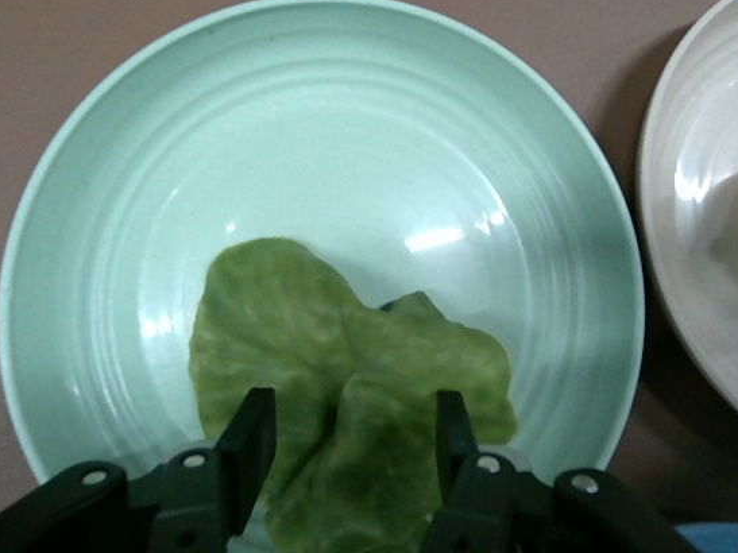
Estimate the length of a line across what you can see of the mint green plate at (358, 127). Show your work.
Actual size ≈ 19.5 cm
Edge pixels: (10, 237), (633, 237)
Apparent size = 633 - 10 = 623 px
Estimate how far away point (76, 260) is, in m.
0.163
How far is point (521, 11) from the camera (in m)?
0.215
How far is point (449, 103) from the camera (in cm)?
19.1
